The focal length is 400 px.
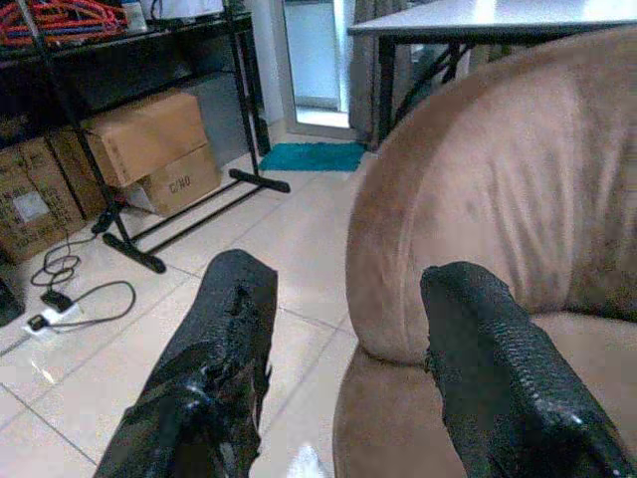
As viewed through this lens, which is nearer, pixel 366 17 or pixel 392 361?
pixel 392 361

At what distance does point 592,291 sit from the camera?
0.536 metres

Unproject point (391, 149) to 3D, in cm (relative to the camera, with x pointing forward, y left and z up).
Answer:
(49.4, -8.8, 10.4)

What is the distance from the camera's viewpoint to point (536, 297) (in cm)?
54.4

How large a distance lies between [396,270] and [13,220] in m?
1.501

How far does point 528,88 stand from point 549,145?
3.04 inches

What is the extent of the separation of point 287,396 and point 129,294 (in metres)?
0.652

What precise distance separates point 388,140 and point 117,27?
3.175 ft

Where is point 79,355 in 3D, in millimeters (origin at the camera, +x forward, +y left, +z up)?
(1065, 640, -320)

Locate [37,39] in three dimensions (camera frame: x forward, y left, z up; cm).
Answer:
(104.5, 73.6, 50.8)

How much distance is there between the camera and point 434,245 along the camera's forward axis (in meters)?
0.447

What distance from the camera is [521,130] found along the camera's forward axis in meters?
0.483

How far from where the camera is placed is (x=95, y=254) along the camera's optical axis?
4.733 ft

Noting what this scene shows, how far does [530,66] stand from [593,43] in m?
0.083

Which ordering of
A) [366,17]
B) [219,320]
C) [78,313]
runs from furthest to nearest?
1. [366,17]
2. [78,313]
3. [219,320]

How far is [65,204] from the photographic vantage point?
1.524 m

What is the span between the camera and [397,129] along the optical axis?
1.708 feet

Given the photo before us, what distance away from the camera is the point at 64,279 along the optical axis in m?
1.341

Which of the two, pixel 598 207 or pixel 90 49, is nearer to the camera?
pixel 598 207

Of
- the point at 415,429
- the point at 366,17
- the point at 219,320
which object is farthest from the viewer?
the point at 366,17

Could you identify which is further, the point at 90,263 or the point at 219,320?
the point at 90,263

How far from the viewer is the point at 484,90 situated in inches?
19.78

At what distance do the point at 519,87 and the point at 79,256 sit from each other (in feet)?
4.865
